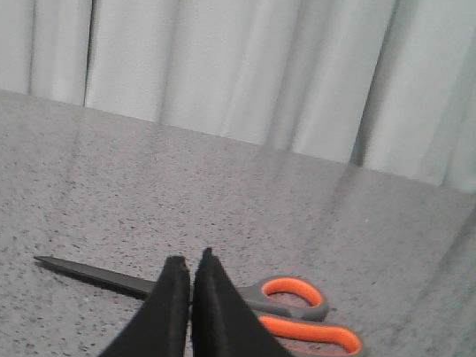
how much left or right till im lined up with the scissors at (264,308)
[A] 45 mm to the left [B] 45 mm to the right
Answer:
[B]
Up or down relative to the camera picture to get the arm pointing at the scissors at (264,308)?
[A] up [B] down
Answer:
[B]
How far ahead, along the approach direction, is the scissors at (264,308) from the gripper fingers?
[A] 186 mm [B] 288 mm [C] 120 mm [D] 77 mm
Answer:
[C]
